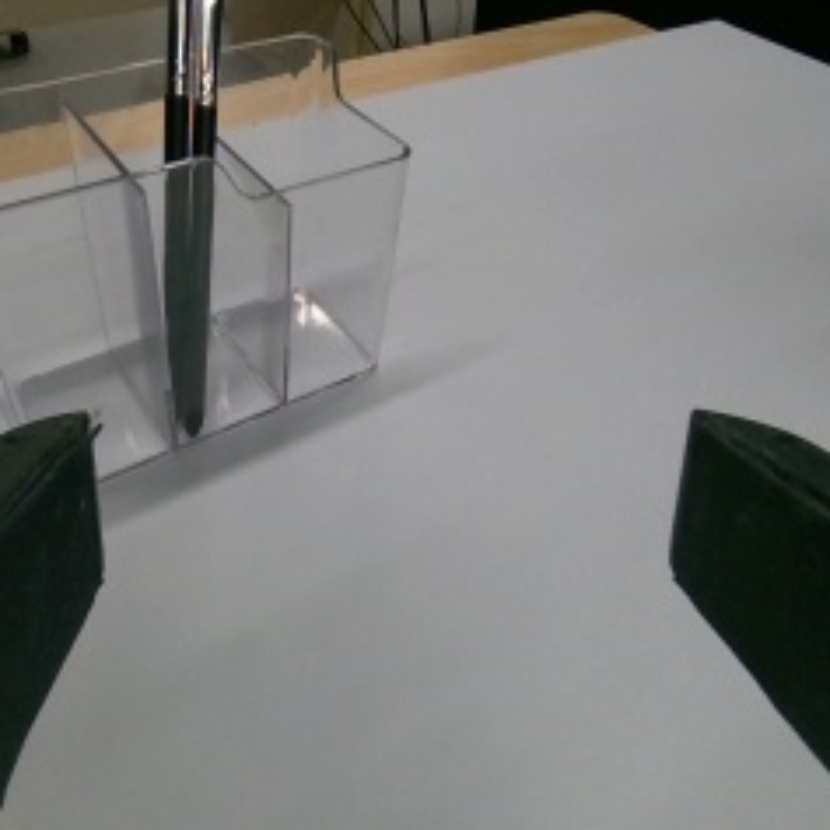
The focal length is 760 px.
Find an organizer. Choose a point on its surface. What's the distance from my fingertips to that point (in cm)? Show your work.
Where the fingertips would meet: at (374, 459), depth ≈ 11.4 cm
Organizer: at (36, 155), depth ≈ 21.6 cm
Ahead = object depth - fingertip depth = 21.6 - 11.4 = 10.2 cm
Right of the fingertips ≈ -8.8 cm
Down from the fingertips ≈ -8.0 cm
Straight-line distance = √(ahead² + right² + down²) = √(10.2² + (-8.8)² + (-8.0)²) = 15.7 cm
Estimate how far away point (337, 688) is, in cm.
19.7
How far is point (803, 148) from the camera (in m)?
0.424
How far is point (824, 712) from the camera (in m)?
0.072
